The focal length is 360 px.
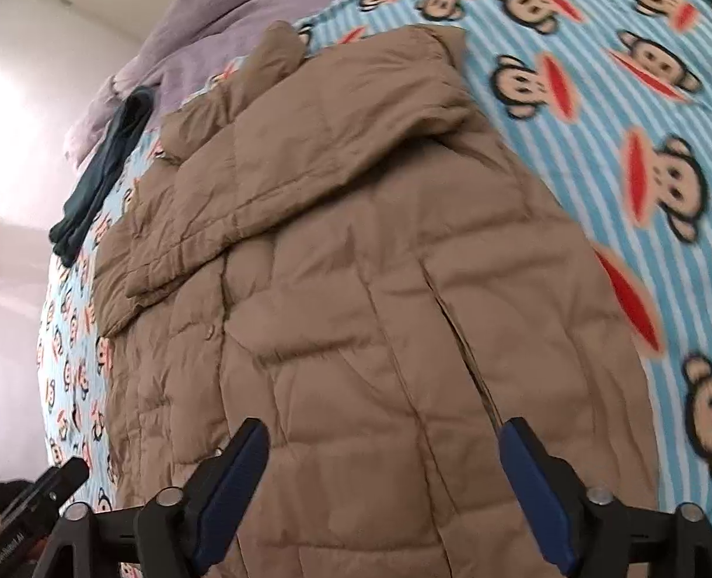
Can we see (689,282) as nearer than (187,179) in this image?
Yes

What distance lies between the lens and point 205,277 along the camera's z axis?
299 mm

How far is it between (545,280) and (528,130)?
0.407ft

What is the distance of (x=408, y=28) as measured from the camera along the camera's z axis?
0.836 feet

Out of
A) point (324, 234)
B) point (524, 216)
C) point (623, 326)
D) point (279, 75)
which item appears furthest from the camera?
point (279, 75)

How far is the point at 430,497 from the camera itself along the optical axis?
6.51 inches

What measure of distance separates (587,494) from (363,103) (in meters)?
0.264

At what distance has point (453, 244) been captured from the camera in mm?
196

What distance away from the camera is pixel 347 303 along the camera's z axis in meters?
0.215

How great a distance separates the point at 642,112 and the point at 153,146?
64.7 centimetres

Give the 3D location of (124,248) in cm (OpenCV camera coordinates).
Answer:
(-30.0, -6.0, 39.5)

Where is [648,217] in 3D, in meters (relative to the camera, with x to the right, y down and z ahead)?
(0.180, -0.052, 0.166)

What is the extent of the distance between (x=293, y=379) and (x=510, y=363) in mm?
129

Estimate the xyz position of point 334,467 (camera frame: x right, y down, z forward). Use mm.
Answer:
(-14, 103, 189)

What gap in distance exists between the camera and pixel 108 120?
2.509 feet

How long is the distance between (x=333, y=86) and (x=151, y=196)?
264 millimetres

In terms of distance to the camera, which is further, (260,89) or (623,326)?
(260,89)

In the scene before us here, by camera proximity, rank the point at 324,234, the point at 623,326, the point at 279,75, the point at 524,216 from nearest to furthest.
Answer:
1. the point at 623,326
2. the point at 524,216
3. the point at 324,234
4. the point at 279,75

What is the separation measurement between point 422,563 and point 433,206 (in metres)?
0.207

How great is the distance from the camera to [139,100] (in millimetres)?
584

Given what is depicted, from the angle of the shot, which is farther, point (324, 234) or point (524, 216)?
point (324, 234)

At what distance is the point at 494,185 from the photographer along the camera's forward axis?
0.191 meters

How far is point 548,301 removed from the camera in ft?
0.533
